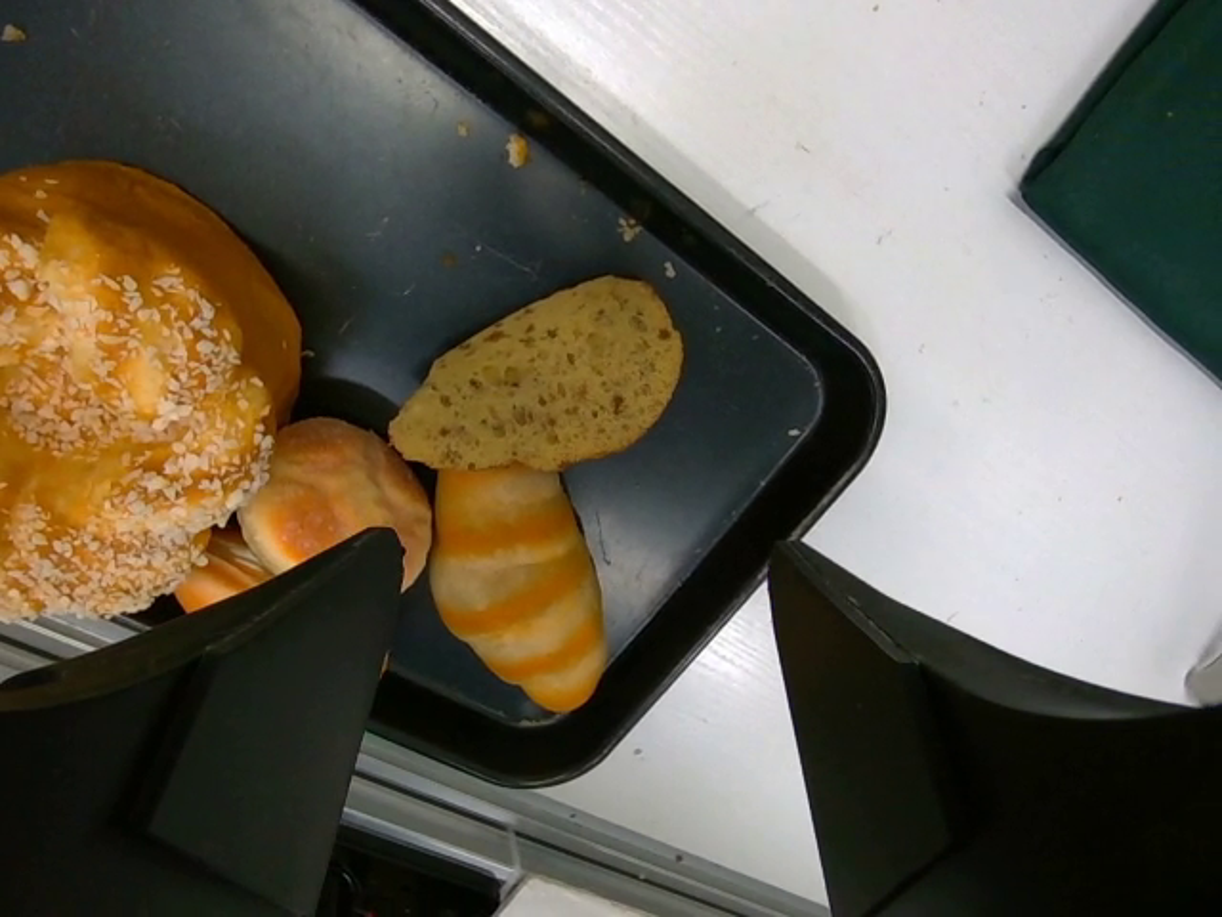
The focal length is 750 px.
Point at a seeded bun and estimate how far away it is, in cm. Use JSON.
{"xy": [117, 404], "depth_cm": 18.3}
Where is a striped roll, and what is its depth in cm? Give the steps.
Pixel: (516, 583)
Endpoints: (434, 598), (598, 584)
Apparent span = √((598 - 434)² + (598 - 584)²) = 165 px
Physical span ≈ 6.3 cm
Distance = focal length · physical span / apparent span = 750 · 6.3 / 165 = 28.6 cm
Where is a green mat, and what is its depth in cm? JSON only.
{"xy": [1146, 190], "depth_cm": 27.3}
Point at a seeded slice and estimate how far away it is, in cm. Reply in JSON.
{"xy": [545, 375], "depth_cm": 25.0}
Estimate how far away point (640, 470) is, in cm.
30.0
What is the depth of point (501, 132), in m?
0.242
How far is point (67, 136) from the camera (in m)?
0.225
